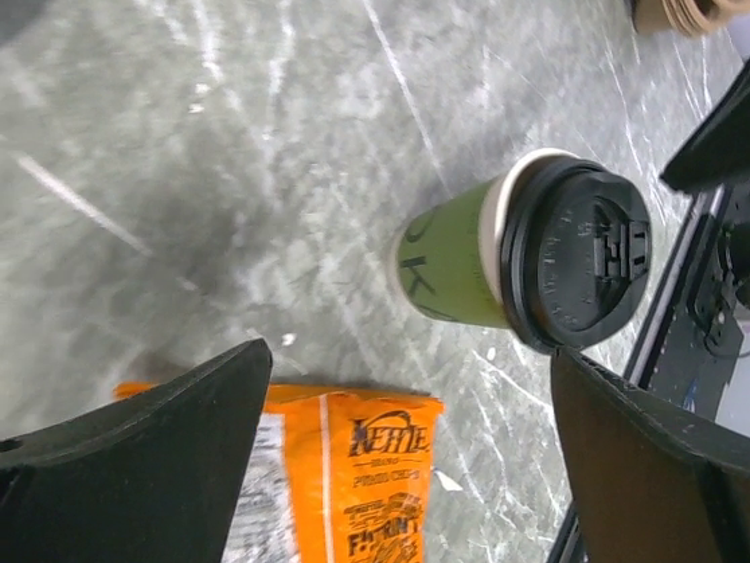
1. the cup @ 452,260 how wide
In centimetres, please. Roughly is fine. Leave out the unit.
12
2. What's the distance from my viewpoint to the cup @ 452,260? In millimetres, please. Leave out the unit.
248
